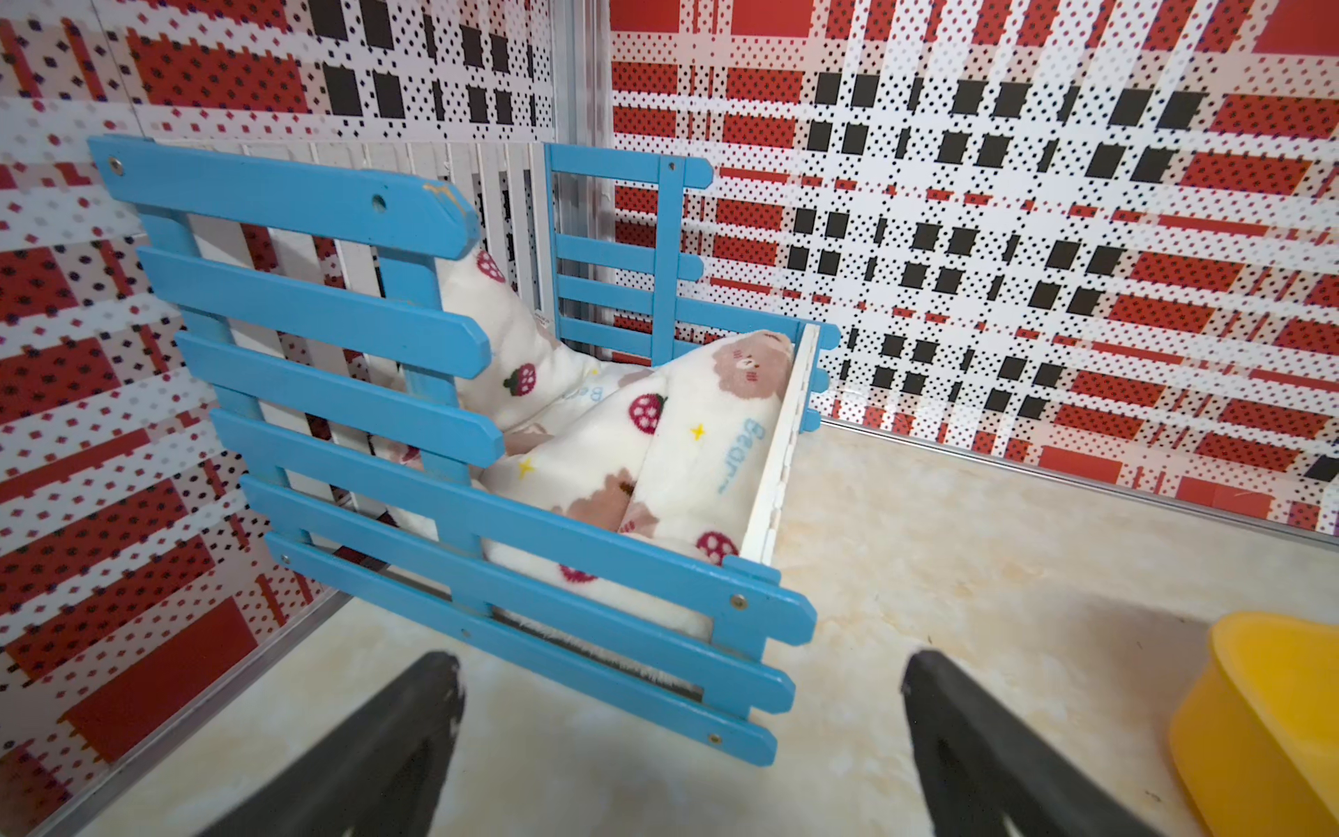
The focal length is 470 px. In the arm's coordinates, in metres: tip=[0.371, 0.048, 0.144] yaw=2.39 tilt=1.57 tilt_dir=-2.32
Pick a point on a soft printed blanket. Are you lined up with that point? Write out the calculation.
Soft printed blanket: pixel (689, 448)
Where the gripper would land if lowered straight down: below the picture
Offset right in the picture ≈ 0.012 m
Offset up in the picture ≈ 0.195 m
Picture right, in the arm's axes = (cos(yaw), sin(yaw)) = (cos(2.39), sin(2.39)) = (-0.731, 0.683)
Picture up, in the arm's axes = (-sin(yaw), cos(yaw)) = (-0.683, -0.731)
Move = offset right × picture right + offset up × picture up = 0.012 × (-0.731, 0.683) + 0.195 × (-0.683, -0.731) = (-0.142, -0.134) m
New position = tip + move = (0.371, 0.048) + (-0.142, -0.134) = (0.229, -0.086) m
Length of the move = √((-0.142)² + (-0.134)²) = 0.195 m
Lined up (within 0.02 m)? 0.195 ≥ 0.02, so no
